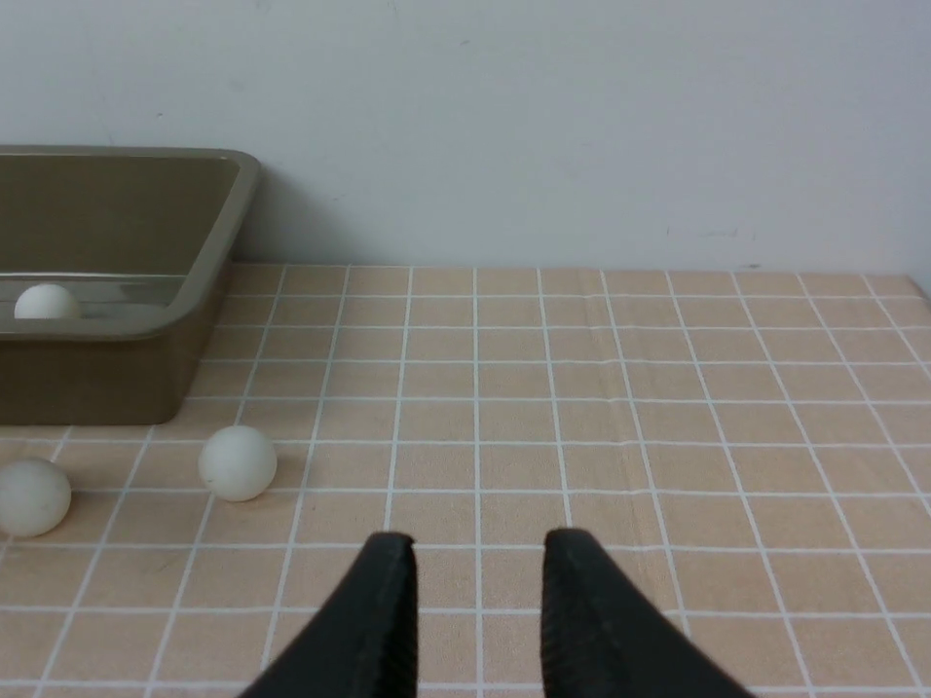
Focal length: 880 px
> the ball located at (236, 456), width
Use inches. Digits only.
1.6
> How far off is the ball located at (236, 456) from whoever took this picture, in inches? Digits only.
18.2
